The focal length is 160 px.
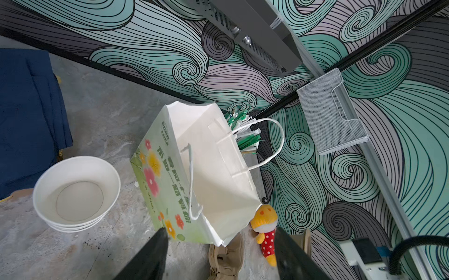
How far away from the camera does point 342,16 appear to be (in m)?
0.471

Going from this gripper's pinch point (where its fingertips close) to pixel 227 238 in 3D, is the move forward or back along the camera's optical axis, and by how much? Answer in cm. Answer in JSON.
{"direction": "forward", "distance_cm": 13.1}

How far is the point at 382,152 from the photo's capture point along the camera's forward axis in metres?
0.526

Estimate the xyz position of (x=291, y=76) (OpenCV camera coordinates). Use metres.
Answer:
(0.302, -0.272, 0.676)

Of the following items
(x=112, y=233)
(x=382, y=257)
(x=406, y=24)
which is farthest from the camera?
(x=406, y=24)

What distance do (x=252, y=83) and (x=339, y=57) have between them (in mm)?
340

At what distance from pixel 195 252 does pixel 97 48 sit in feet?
2.002

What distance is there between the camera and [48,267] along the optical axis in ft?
0.904

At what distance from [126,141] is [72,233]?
215 mm

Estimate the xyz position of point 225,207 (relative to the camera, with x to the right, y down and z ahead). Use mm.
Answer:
(9, 123, 326)

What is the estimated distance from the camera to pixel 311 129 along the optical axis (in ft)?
2.030

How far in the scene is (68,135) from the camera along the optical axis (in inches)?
11.87

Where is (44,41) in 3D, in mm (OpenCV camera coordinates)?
(-454, -248, 405)

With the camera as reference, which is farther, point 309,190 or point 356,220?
point 309,190

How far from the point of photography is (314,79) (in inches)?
27.25

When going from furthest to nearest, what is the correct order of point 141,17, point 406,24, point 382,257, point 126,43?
point 406,24
point 126,43
point 141,17
point 382,257

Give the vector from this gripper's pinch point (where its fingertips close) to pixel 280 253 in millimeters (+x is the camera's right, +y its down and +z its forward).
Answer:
(33, 5, -9)

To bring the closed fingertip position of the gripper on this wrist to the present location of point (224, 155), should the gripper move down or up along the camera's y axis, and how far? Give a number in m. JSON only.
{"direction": "up", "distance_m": 0.029}

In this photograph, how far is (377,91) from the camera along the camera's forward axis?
554mm

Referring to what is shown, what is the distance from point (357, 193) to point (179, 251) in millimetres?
628

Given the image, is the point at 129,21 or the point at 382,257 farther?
the point at 129,21

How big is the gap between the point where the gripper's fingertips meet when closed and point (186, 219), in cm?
20.4

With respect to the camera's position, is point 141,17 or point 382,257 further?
point 141,17

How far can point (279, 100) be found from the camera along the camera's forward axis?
81.6 cm

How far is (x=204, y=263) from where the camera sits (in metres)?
0.449

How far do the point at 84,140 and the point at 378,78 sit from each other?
3.029ft

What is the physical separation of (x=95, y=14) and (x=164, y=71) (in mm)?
210
